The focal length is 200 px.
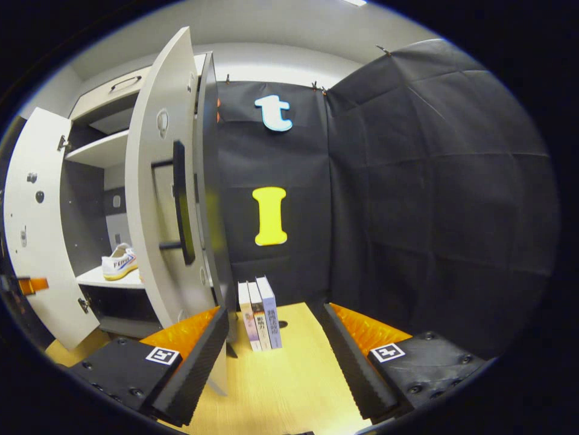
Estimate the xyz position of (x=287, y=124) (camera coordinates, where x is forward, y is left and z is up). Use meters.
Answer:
(0.924, 0.001, 0.565)

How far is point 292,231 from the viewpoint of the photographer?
0.943 metres

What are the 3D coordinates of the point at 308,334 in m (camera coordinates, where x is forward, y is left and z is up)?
(0.574, -0.079, -0.473)

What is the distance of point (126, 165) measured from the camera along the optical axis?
0.397 feet

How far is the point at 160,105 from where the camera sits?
0.515 feet

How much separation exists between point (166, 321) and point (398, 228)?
74.5cm

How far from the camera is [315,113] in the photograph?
98.4 centimetres

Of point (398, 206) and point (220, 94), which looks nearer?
point (398, 206)

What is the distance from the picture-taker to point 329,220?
102.1 cm

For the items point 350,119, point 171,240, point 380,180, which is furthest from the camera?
point 350,119

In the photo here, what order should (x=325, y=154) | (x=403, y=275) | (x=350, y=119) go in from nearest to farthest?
(x=403, y=275) < (x=350, y=119) < (x=325, y=154)

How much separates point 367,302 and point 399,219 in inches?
18.32

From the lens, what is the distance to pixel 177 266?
0.678 ft

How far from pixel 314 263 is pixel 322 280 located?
0.463ft

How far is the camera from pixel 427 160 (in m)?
0.500

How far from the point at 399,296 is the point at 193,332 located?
2.562 feet

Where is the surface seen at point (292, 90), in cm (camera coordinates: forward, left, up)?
(94.3, -4.3, 87.8)

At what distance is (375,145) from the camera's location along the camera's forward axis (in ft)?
2.338

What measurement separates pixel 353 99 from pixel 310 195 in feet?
2.077

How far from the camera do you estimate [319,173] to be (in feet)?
3.259

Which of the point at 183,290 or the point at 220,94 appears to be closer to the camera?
the point at 183,290

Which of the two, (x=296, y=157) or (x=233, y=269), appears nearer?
(x=233, y=269)

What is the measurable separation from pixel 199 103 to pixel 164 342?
0.499m
